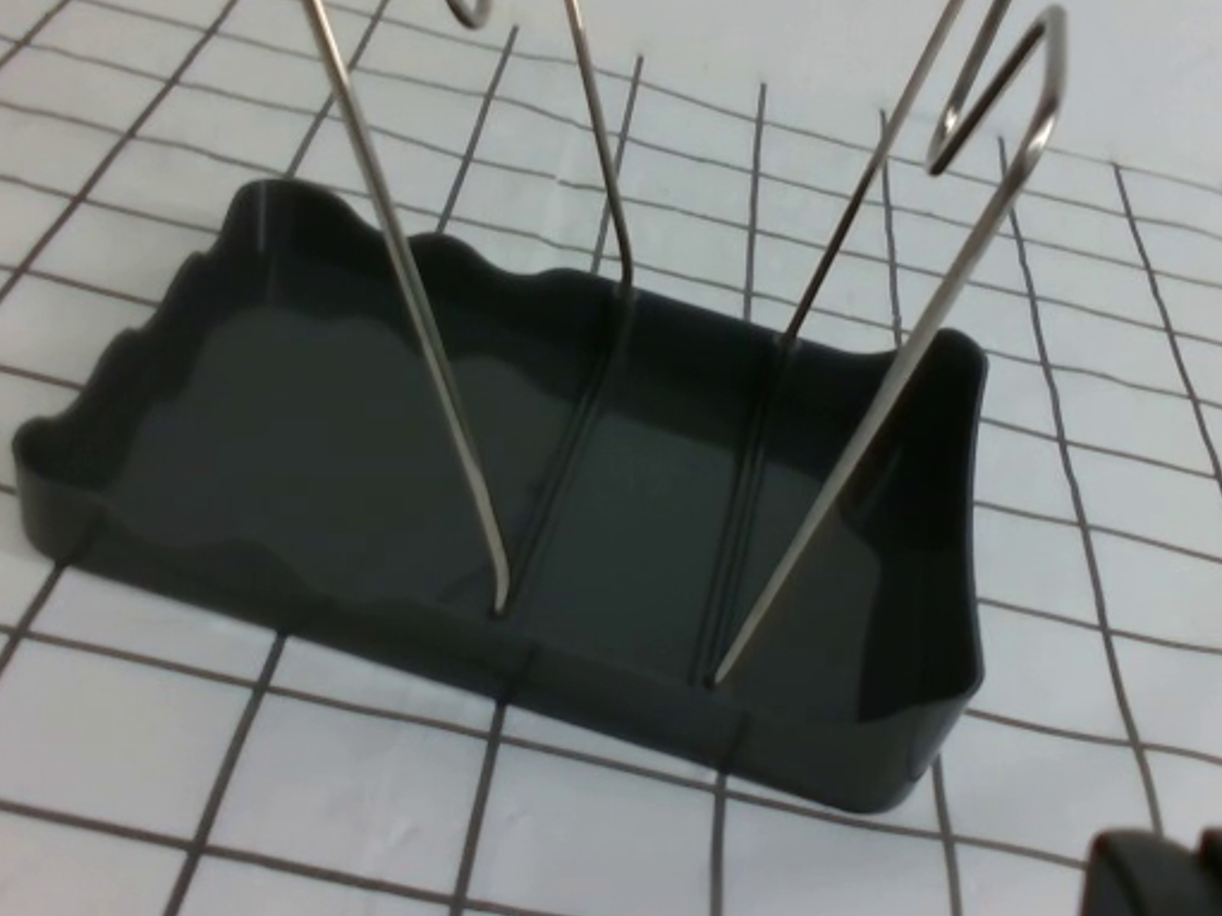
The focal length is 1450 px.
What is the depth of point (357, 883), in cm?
27.3
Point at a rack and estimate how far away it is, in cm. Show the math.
Position in the image: (326, 417)
Edges: (183, 266), (979, 380)
Span in pixels = sqrt((979 - 183)**2 + (380 - 266)**2) = 804 px
Actual span ~ 21.4 cm
Depth = focal length * actual span / span in pixels = 1450 * 21.4 / 804 = 38.6 cm
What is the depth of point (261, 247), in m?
0.40
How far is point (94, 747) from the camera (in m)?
0.28
